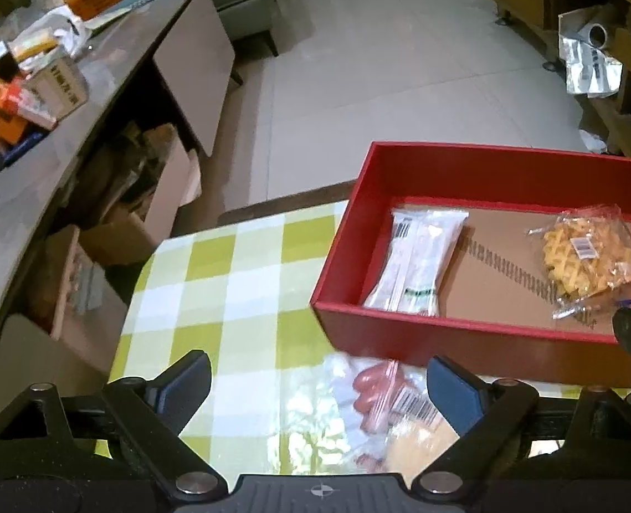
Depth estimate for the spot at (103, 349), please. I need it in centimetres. 47.0cm.
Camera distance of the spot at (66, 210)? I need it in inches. 23.3in.
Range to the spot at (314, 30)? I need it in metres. 1.466m.
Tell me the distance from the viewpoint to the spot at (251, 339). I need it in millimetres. 359mm.
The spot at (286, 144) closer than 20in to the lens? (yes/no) No.
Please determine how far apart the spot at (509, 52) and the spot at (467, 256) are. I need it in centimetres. 103.3cm.
